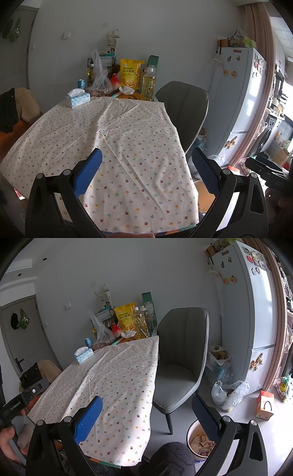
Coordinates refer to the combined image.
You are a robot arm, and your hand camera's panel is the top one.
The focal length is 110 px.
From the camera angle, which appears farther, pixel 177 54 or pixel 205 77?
pixel 205 77

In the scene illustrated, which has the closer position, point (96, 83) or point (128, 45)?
point (96, 83)

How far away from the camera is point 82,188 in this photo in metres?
0.064

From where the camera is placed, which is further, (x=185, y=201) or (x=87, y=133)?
(x=87, y=133)

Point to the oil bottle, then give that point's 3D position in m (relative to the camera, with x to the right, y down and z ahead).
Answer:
(148, 84), at (0.013, -0.221, 0.743)

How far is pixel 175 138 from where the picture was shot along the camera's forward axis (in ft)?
1.446

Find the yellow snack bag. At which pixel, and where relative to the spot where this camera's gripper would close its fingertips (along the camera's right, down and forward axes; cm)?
(130, 75), offset (-13.5, -39.5, 78.4)

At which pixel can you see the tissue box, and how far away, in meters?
(77, 97), 0.557 meters

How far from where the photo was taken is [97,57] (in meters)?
0.711

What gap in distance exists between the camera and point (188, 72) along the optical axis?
1.129 metres

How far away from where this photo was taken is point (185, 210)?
7.20 inches

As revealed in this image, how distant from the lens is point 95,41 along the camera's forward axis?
2.970 ft

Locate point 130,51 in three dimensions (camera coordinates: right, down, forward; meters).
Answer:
(-0.160, -0.664, 0.994)

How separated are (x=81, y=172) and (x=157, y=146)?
0.335 m

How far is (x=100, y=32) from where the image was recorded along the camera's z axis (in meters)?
0.859

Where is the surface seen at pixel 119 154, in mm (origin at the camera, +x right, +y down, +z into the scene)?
(-82, 116, 324)

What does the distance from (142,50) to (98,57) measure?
1.621ft

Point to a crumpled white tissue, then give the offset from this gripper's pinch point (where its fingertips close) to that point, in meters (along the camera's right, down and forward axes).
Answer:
[126, 89], offset (-0.165, -0.261, 0.780)

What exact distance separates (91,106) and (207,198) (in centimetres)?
96.3

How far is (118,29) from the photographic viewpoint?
0.865m

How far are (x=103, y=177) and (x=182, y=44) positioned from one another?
1285mm
